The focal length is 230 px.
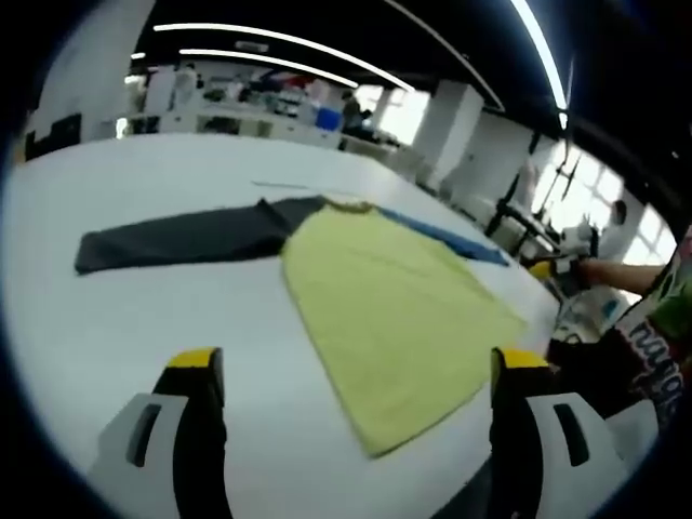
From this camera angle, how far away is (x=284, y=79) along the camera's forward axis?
4.346m

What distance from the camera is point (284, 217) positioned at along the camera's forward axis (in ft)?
1.123

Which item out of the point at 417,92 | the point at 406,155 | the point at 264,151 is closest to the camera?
the point at 264,151

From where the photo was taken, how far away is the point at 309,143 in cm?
222.5

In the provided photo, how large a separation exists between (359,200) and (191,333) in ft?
1.545

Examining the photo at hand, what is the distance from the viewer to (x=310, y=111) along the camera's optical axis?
7.986ft

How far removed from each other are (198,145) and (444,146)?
13.318 feet

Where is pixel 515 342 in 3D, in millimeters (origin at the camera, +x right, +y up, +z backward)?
(253, -141, -279)

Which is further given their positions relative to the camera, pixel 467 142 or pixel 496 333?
pixel 467 142

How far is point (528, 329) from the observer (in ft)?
1.059

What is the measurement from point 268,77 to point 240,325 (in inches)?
246.59

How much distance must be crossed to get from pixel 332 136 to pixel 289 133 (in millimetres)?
494

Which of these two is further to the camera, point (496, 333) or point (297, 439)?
point (496, 333)

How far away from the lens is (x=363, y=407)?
152mm

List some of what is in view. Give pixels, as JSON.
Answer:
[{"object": "white table", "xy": [130, 324]}]

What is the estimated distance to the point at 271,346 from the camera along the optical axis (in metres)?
0.173

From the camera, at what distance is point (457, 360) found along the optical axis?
0.726ft

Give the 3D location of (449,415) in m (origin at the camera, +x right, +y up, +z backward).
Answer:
(0.086, -0.150, -0.160)
